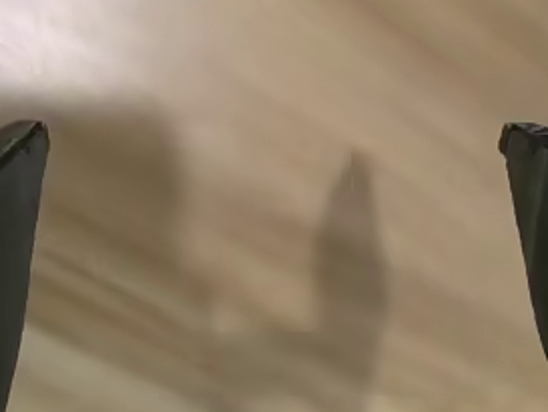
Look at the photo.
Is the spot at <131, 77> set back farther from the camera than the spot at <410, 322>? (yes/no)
No.
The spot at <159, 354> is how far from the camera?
17.5 cm.
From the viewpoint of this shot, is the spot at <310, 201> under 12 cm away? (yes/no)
No.
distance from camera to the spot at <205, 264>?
17.6 cm.
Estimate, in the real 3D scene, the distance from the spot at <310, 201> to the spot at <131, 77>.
4.9 cm.
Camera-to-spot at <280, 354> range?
18.4 cm.
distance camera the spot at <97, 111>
16.5 cm.
